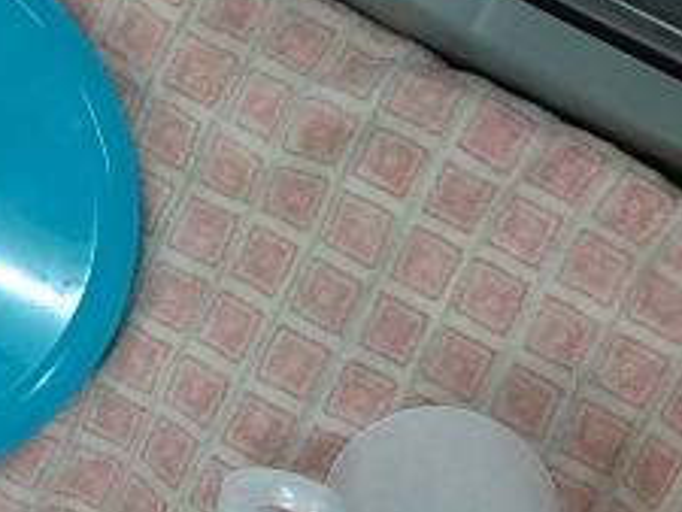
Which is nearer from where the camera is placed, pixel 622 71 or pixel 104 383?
pixel 622 71

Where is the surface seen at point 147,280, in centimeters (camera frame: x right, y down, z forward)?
(-5.9, 0.7, 27.9)

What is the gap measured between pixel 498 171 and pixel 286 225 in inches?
2.53

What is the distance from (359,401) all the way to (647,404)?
8.3 centimetres

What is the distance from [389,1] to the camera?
24.7cm

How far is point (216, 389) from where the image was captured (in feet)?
0.918

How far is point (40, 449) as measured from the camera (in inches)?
11.40

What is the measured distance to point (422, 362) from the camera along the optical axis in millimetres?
279

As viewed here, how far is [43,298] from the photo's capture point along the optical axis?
0.277 metres

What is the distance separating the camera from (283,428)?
0.278 metres

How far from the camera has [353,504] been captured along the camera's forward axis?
0.248 meters

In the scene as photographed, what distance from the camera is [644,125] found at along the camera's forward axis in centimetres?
24.8

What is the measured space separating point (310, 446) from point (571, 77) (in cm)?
13.0

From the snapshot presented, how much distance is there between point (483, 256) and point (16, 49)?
14.9 cm

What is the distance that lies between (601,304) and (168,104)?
0.141 metres

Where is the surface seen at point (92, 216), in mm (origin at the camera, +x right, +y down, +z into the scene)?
(-74, -12, 272)

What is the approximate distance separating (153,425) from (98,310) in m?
0.041

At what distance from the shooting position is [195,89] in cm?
27.3

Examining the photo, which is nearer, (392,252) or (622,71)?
(622,71)

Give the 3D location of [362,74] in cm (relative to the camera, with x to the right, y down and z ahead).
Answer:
(0.6, -5.3, 26.9)

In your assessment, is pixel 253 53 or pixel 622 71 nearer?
pixel 622 71
